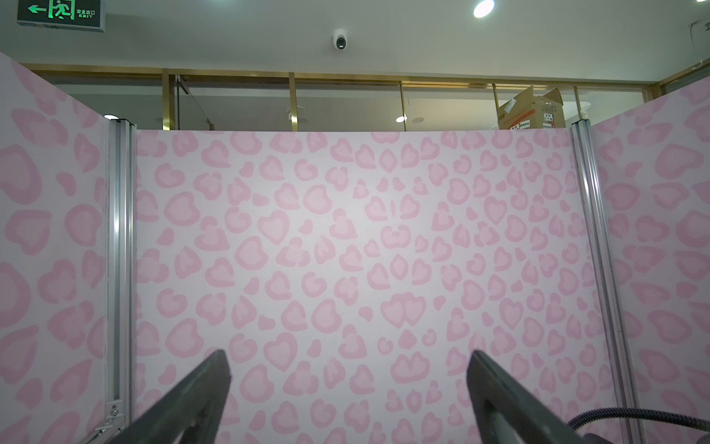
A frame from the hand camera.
Check: the point at (x=473, y=166) nearer than 2 m to camera? True or false?
=> True
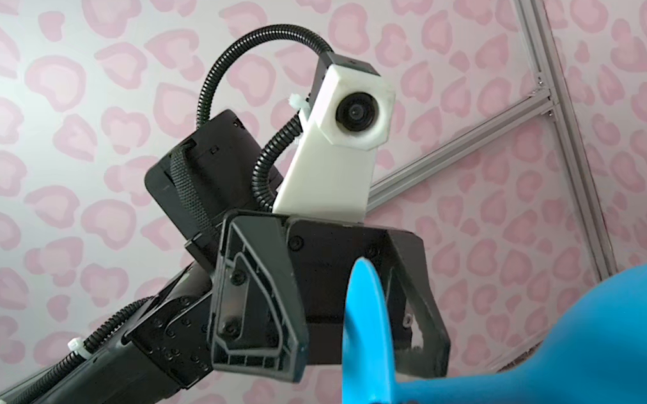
Check: the point at (x=522, y=256) nearer than 2 m to camera? True or false?
=> True
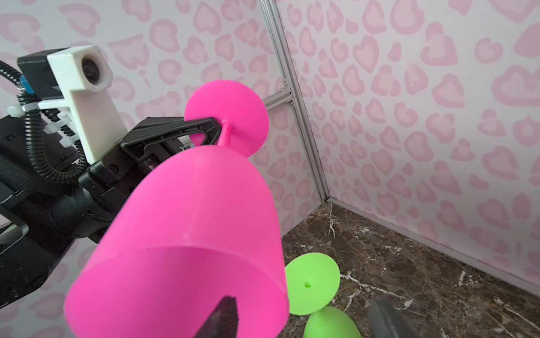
Check: the point at (x=99, y=302) nearer than 0.08 m to camera? True or false?
=> False
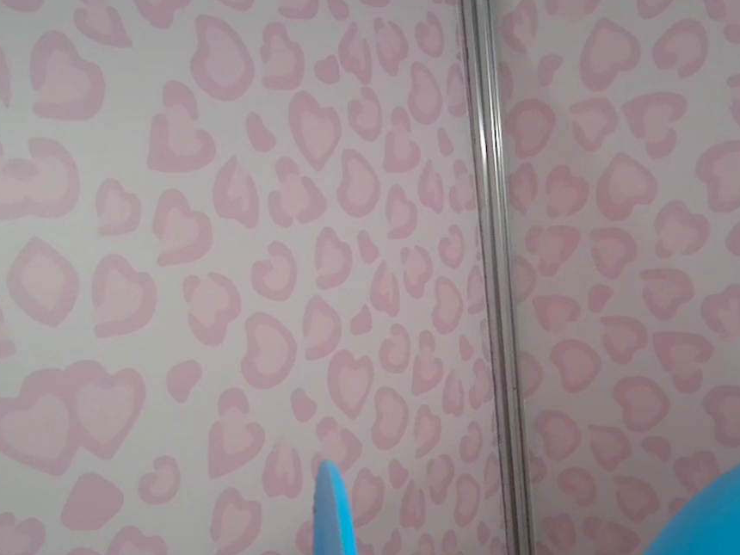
Check: the point at (x=95, y=329) nearer than 0.3 m to camera? True or false?
=> False
